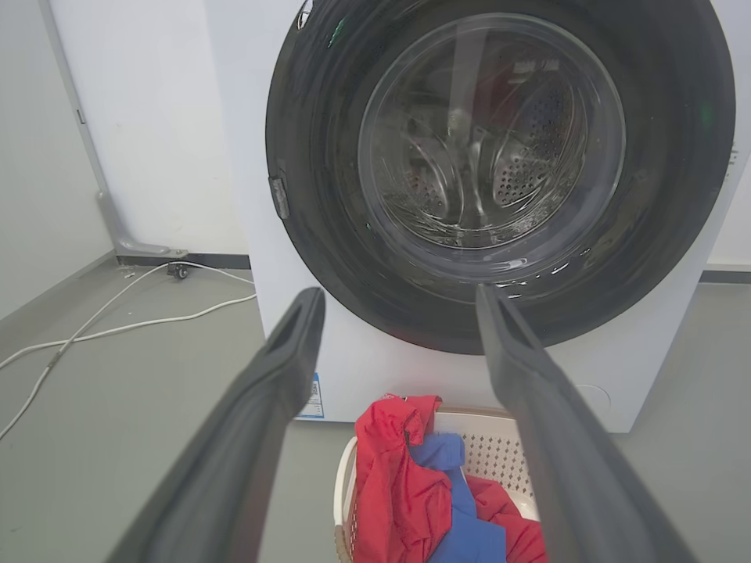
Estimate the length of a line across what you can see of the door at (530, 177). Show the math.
True size ≈ 48.9 cm
Edges: (269, 177), (724, 177)
Apparent size = 724 − 269 = 455 px
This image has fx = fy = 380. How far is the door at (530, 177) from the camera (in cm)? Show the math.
Depth = focal length × true size / apparent size = 380 × 48.9 / 455 = 40.8 cm
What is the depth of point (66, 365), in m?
0.829
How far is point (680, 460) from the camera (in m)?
0.649
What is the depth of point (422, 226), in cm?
52.9
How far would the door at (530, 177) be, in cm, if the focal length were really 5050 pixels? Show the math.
Depth = focal length × true size / apparent size = 5050 × 48.9 / 455 = 542.7 cm
